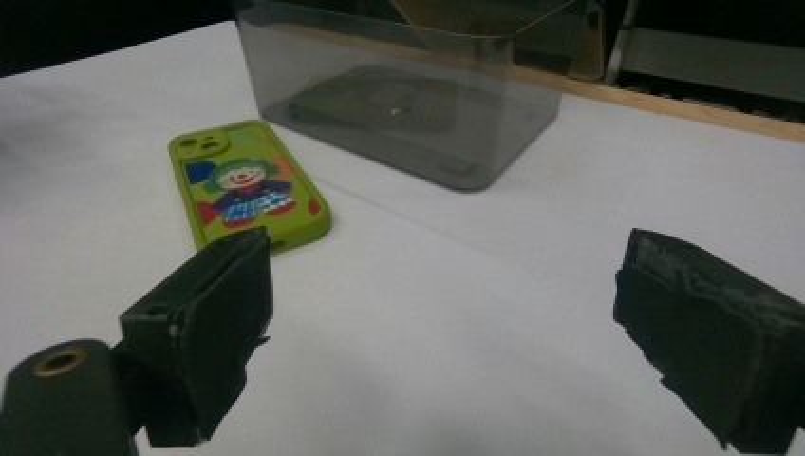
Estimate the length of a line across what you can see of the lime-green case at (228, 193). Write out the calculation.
Real size ≈ 7.4 cm
Edge pixels: (184, 206), (303, 173)
Size in the image = √((303 - 184)² + (206 - 173)²) = 123 px
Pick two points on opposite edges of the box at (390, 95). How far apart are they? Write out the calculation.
Real size ≈ 24.6 cm
Edge pixels: (255, 95), (559, 95)
Size in the image = 559 - 255 = 304 px
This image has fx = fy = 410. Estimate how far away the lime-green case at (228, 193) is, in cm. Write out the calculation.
Distance from the camera = focal length · real size / size in the image = 410 · 7.4 / 123 = 24.7 cm
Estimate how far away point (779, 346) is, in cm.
5.8
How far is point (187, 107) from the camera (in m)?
0.387
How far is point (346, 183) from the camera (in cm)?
28.6
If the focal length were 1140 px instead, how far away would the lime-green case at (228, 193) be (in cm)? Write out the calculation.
Distance from the camera = focal length · real size / size in the image = 1140 · 7.4 / 123 = 68.6 cm
